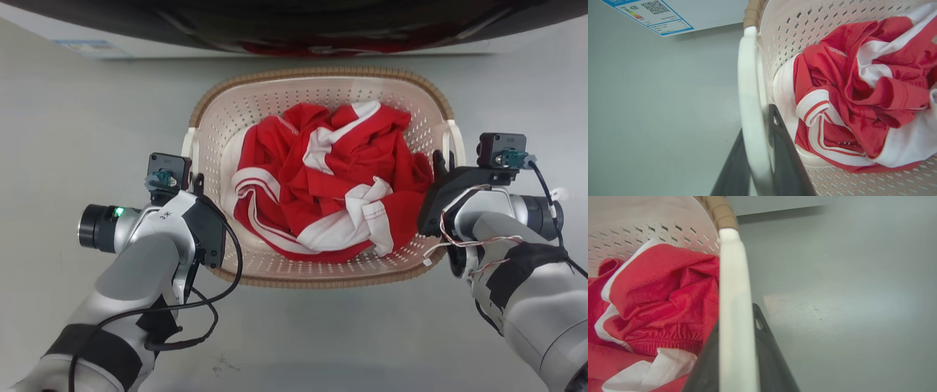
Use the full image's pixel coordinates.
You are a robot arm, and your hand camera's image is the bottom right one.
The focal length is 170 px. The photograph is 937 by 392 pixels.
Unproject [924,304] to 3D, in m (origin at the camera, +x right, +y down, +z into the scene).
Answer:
(0.198, 0.013, 0.216)

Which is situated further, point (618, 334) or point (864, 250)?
point (864, 250)

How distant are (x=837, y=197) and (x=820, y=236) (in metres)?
0.06

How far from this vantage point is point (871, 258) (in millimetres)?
234

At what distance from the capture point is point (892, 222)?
241 mm

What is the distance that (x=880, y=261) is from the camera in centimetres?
23.3

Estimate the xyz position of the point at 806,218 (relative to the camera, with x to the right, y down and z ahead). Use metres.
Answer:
(0.061, -0.103, 0.244)

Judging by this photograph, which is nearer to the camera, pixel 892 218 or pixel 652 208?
pixel 652 208

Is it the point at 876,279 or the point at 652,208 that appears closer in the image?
the point at 652,208

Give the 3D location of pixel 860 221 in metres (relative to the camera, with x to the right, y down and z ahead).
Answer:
(0.134, -0.100, 0.246)

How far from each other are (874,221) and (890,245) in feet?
0.13

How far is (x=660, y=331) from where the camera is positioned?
135 mm

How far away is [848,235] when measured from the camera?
242 millimetres

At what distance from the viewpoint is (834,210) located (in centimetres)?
24.9

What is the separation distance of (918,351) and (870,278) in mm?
101

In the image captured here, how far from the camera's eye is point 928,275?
0.729 ft

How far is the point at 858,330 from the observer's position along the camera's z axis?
0.693 ft

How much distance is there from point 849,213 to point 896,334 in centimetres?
17.1

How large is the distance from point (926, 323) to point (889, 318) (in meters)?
0.04

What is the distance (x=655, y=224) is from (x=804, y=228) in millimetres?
182

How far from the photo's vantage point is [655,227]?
153 millimetres
